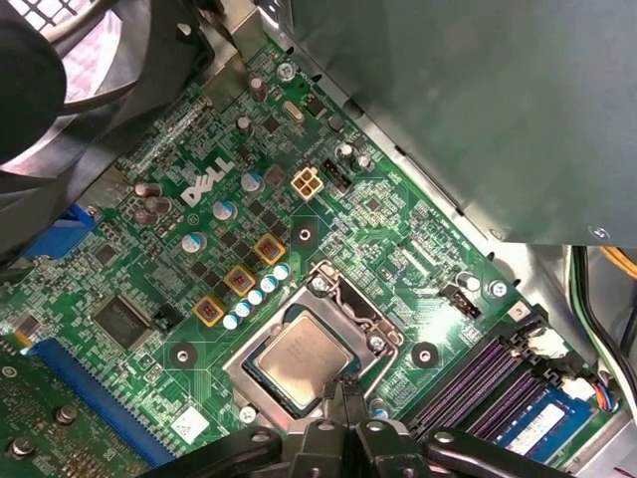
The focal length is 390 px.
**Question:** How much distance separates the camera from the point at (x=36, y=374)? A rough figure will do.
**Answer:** 15 centimeters.

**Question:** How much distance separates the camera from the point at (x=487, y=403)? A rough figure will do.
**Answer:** 17 centimeters.

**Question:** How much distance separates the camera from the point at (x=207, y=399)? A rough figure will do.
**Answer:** 17 centimeters.

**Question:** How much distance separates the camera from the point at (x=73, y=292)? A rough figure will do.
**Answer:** 17 centimeters.

